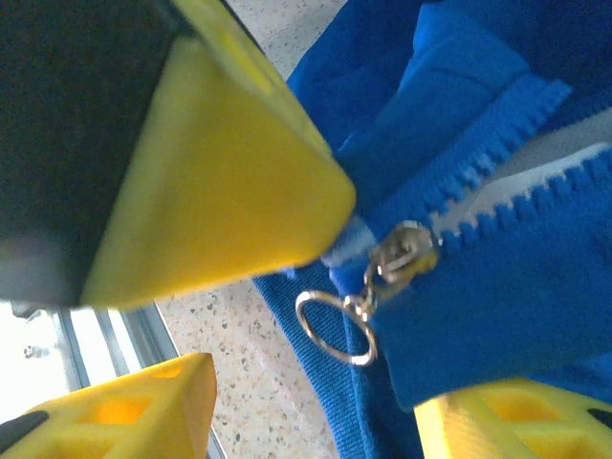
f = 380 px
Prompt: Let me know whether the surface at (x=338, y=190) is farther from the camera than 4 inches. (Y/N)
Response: N

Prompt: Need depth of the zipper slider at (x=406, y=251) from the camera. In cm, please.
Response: 6.4 centimetres

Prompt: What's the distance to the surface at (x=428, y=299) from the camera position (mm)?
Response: 66 millimetres

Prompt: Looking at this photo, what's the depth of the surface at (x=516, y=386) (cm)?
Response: 7.1 centimetres

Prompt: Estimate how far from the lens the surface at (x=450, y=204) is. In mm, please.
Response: 65 millimetres

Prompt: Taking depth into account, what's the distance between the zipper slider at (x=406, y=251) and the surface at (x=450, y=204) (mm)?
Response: 11 millimetres

